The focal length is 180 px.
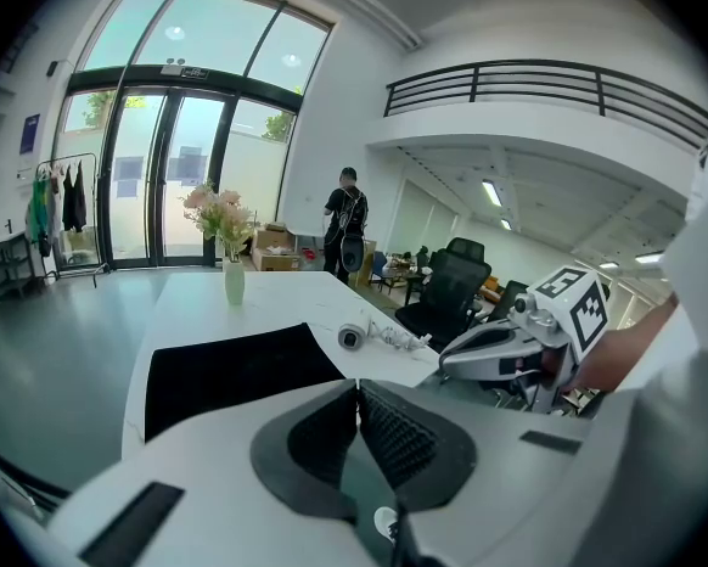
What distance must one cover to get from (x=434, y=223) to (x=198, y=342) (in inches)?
212.24

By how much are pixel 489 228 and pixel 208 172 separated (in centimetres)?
630.1

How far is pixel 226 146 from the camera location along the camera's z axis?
191.9 cm

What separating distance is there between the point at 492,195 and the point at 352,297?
3747 millimetres

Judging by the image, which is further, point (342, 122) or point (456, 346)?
point (342, 122)

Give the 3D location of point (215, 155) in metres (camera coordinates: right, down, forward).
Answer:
(-1.854, -1.737, 1.855)

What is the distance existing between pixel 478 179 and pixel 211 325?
4451mm

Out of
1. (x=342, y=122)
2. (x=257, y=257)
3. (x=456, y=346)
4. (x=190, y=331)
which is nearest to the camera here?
(x=456, y=346)

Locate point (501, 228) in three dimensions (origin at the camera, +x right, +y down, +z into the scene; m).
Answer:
(4.070, -1.569, 4.161)

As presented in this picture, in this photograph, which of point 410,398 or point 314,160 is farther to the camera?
point 314,160

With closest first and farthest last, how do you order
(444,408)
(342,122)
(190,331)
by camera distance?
1. (444,408)
2. (190,331)
3. (342,122)

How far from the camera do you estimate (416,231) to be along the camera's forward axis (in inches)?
176.52

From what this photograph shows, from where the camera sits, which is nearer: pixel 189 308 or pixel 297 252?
pixel 189 308

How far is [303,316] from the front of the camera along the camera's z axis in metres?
0.525

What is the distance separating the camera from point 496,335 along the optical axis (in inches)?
7.34

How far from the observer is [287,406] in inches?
2.65

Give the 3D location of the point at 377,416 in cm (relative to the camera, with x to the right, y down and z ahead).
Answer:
(1.2, 6.7, 8.0)

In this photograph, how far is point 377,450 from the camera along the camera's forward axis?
0.248 feet

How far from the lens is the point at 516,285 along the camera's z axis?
1178 mm

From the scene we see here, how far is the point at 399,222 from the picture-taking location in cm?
404.4

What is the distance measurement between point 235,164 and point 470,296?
3271 millimetres

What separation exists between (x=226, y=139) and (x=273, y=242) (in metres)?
1.633

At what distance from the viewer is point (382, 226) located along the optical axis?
12.409ft
